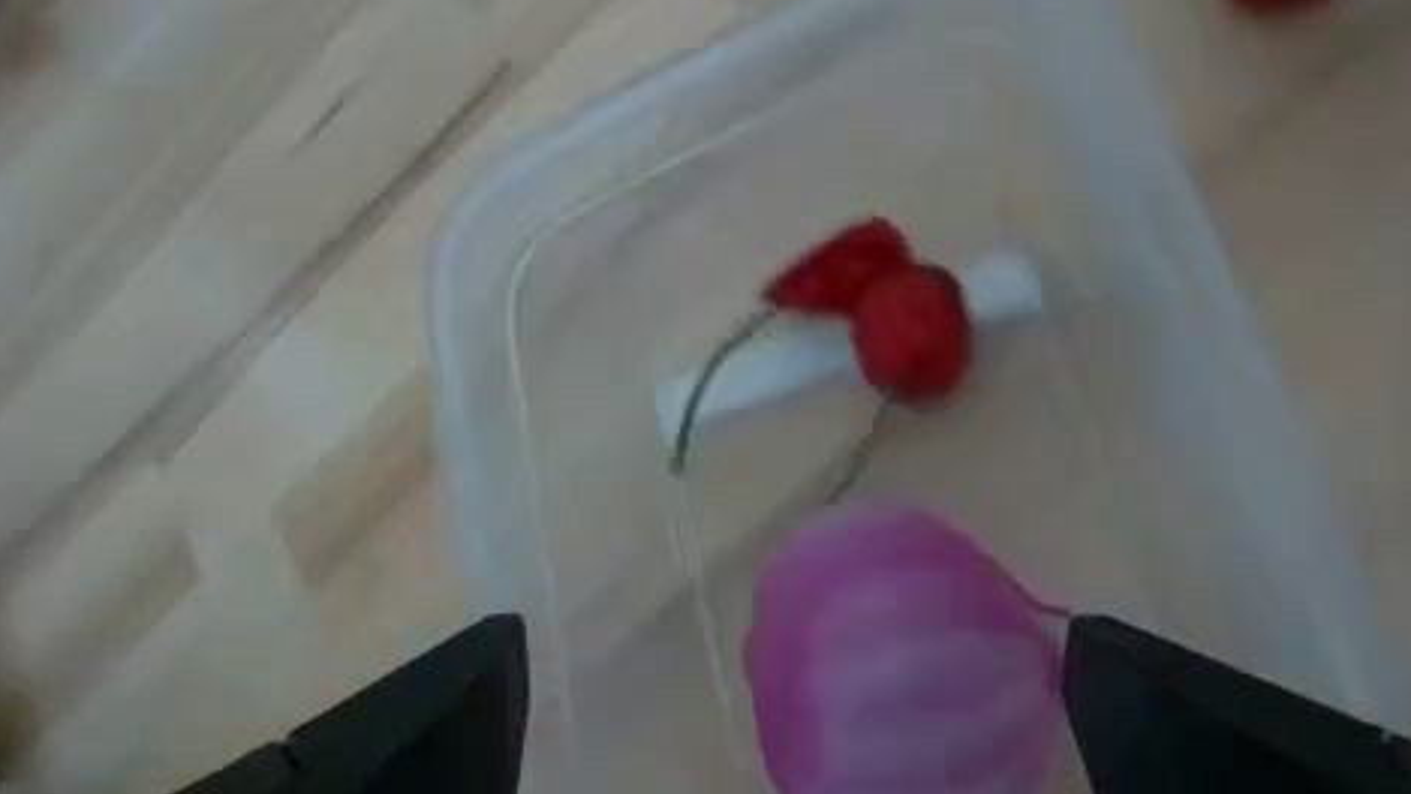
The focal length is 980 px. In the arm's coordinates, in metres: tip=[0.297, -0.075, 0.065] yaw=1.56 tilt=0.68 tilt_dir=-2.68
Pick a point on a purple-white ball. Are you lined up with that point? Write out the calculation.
Purple-white ball: pixel (904, 693)
Spot straight below the gripper: (856, 685)
Gap right in the picture: about 0.007 m
Gap up in the picture: about -0.001 m
Picture right, in the arm's axes = (cos(yaw), sin(yaw)) = (cos(1.56), sin(1.56)) = (0.011, 1.000)
Picture up, in the arm's axes = (-sin(yaw), cos(yaw)) = (-1.000, 0.011)
Move = gap right * picture right + gap up * picture up = 0.007 * (0.011, 1.000) + (-0.001) * (-1.000, 0.011) = (0.001, 0.007) m
Target = tip + move = (0.297, -0.075) + (0.001, 0.007) = (0.298, -0.068) m
Distance to move = sqrt(0.001^2 + 0.007^2) = 0.007 m
Lined up (within 0.02 m)? 0.007 < 0.02, so yes
